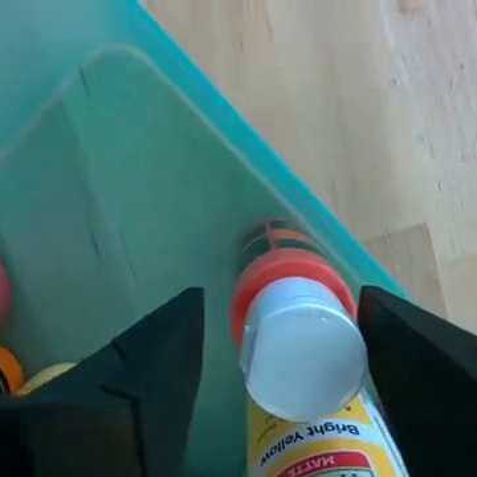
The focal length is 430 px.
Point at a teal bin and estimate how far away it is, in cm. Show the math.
Pixel: (48, 141)
Opposite edges: (10, 347), (219, 94)
Size in the image = sqrt((219 - 10)^2 + (347 - 94)^2) = 328 px
Physical size: about 14.6 cm
Distance = focal length * physical size / size in the image = 430 * 14.6 / 328 = 19.1 cm
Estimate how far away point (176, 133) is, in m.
0.179
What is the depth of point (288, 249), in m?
0.122
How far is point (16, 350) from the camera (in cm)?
19.4
